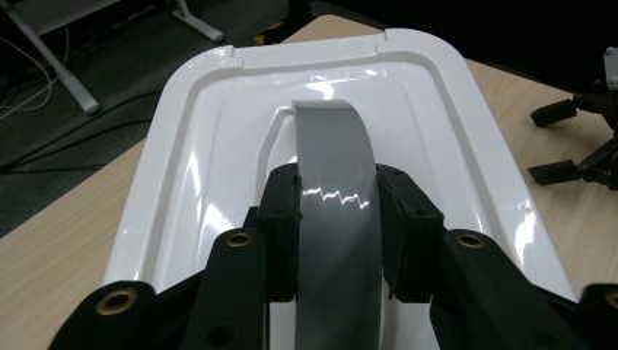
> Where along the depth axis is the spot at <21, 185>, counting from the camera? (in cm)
The camera sees the spot at <21, 185> at a depth of 130.2 centimeters.
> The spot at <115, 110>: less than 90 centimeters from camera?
No
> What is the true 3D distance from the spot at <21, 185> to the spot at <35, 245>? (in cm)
The segment joining the spot at <21, 185> and the spot at <35, 245> has a length of 127.9 centimeters.
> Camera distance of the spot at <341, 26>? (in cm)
In camera coordinates, the spot at <341, 26> has a depth of 57.7 centimeters.
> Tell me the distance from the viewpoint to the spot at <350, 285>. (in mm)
Relative to the camera, the spot at <350, 285> sits at a depth of 92 millimeters.
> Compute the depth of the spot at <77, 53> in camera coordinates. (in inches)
The depth of the spot at <77, 53> is 74.7 inches.
